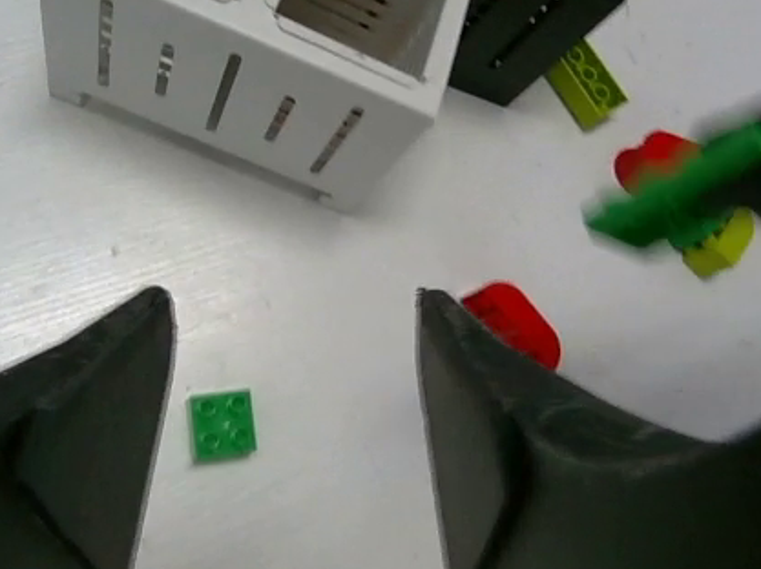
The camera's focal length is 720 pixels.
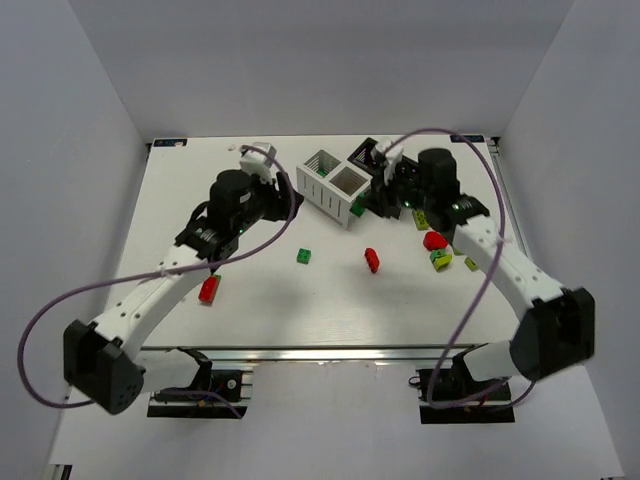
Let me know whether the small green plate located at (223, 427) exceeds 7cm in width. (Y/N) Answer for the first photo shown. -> N.
